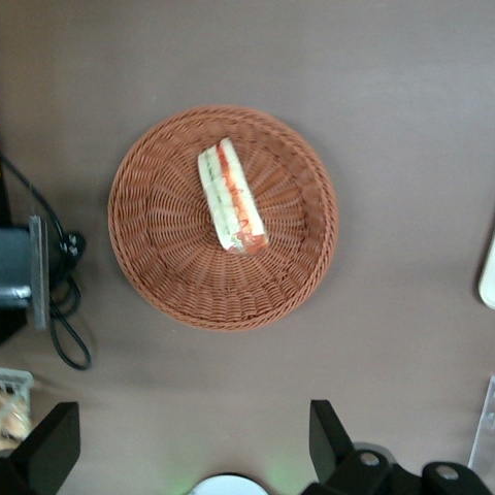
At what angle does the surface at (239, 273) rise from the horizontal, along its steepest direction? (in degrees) 4°
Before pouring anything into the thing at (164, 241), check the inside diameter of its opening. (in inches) 11 in
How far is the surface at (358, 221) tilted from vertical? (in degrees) 90°
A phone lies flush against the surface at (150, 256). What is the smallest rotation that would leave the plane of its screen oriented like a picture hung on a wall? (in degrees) 36°
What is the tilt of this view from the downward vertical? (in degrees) 16°
